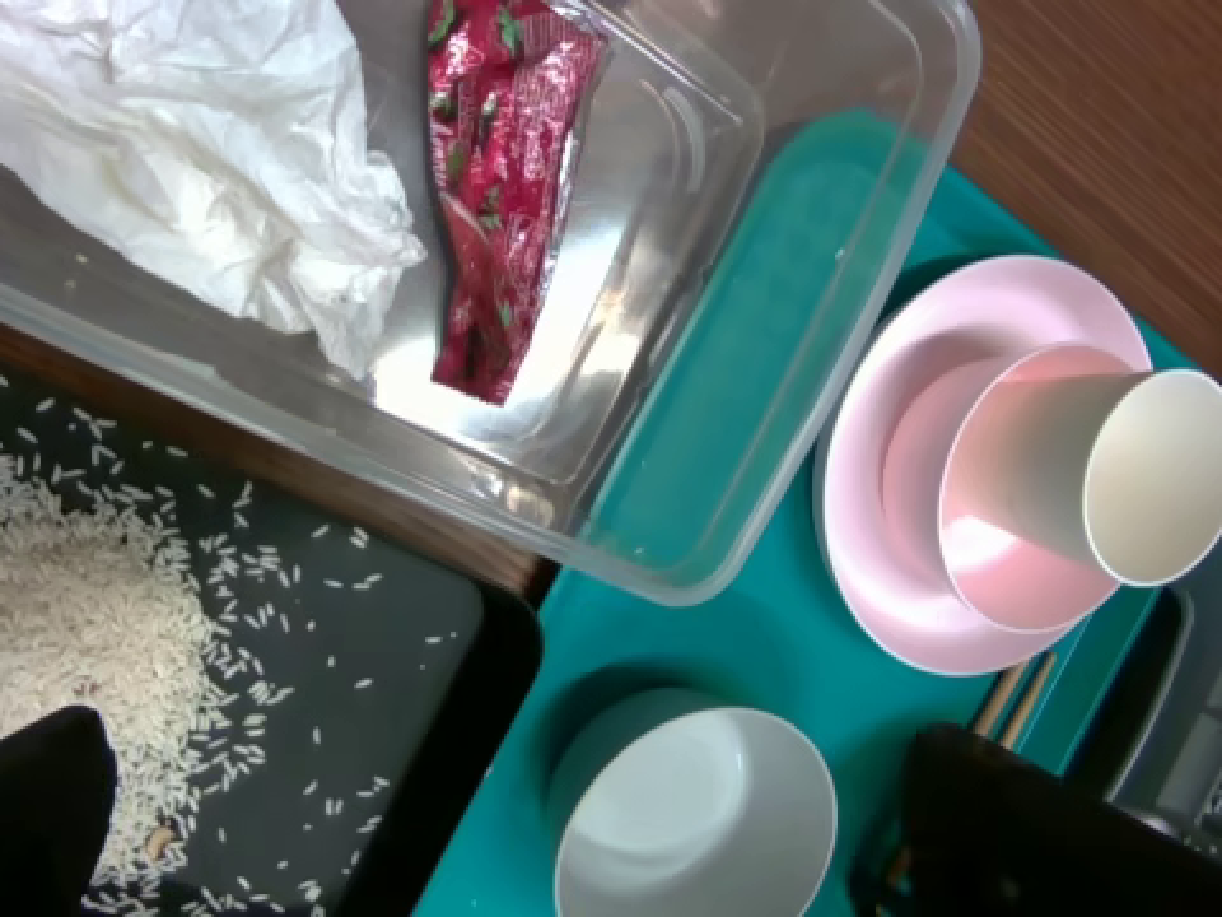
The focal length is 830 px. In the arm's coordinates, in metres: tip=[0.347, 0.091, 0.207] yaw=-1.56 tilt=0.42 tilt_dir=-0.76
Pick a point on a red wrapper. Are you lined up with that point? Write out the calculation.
Red wrapper: pixel (518, 54)
Where the gripper would land: (330, 464)
Offset right in the picture ≈ 0.056 m
Offset up in the picture ≈ 0.133 m
Picture right, in the arm's axes = (cos(yaw), sin(yaw)) = (cos(-1.56), sin(-1.56)) = (0.011, -1.000)
Picture up, in the arm's axes = (-sin(yaw), cos(yaw)) = (1.000, 0.011)
Move = offset right · picture right + offset up · picture up = 0.056 · (0.011, -1.000) + 0.133 · (1.000, 0.011) = (0.134, -0.055) m
New position = tip + move = (0.347, 0.091) + (0.134, -0.055) = (0.481, 0.036) m
Length of the move = √(0.134² + (-0.055)²) = 0.145 m
Lined up (within 0.02 m)? 0.145 ≥ 0.02, so no
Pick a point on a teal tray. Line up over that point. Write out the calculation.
Teal tray: pixel (772, 648)
Where the gripper would land: (330, 464)
Offset right in the picture ≈ 0.189 m
Offset up in the picture ≈ -0.089 m
Picture right, in the arm's axes = (cos(yaw), sin(yaw)) = (cos(-1.56), sin(-1.56)) = (0.011, -1.000)
Picture up, in the arm's axes = (-sin(yaw), cos(yaw)) = (1.000, 0.011)
Move = offset right · picture right + offset up · picture up = 0.189 · (0.011, -1.000) + (-0.089) · (1.000, 0.011) = (-0.087, -0.190) m
New position = tip + move = (0.347, 0.091) + (-0.087, -0.190) = (0.260, -0.099) m
Length of the move = √((-0.087)² + (-0.190)²) = 0.209 m
Lined up already (within 0.02 m)? 0.209 ≥ 0.02, so no
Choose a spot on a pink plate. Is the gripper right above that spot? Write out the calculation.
Pink plate: pixel (1014, 304)
Where the gripper would land: (330, 464)
Offset right in the picture ≈ 0.296 m
Offset up in the picture ≈ 0.063 m
Picture right, in the arm's axes = (cos(yaw), sin(yaw)) = (cos(-1.56), sin(-1.56)) = (0.011, -1.000)
Picture up, in the arm's axes = (-sin(yaw), cos(yaw)) = (1.000, 0.011)
Move = offset right · picture right + offset up · picture up = 0.296 · (0.011, -1.000) + 0.063 · (1.000, 0.011) = (0.066, -0.295) m
New position = tip + move = (0.347, 0.091) + (0.066, -0.295) = (0.413, -0.204) m
Length of the move = √(0.066² + (-0.295)²) = 0.302 m
Lined up (within 0.02 m)? 0.302 ≥ 0.02, so no
